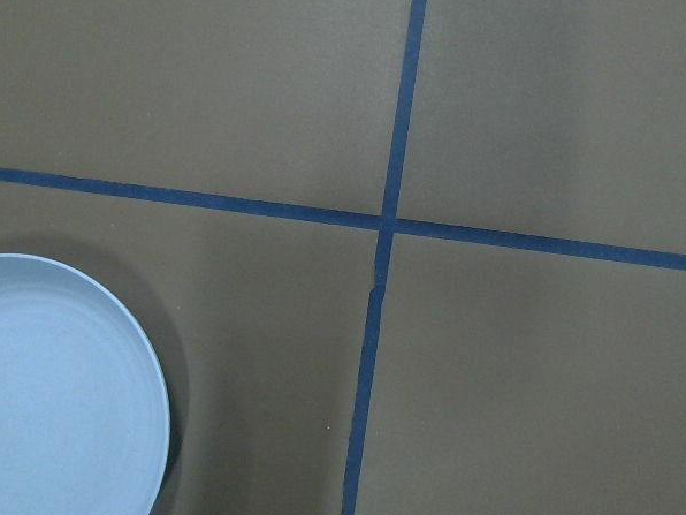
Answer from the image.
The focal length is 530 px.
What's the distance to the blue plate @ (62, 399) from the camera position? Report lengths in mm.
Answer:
About 380 mm.
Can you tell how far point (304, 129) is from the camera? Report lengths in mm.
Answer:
About 376 mm.
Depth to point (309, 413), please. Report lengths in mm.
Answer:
About 366 mm.
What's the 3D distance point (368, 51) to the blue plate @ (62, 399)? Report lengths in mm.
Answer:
About 327 mm.
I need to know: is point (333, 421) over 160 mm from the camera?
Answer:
Yes.
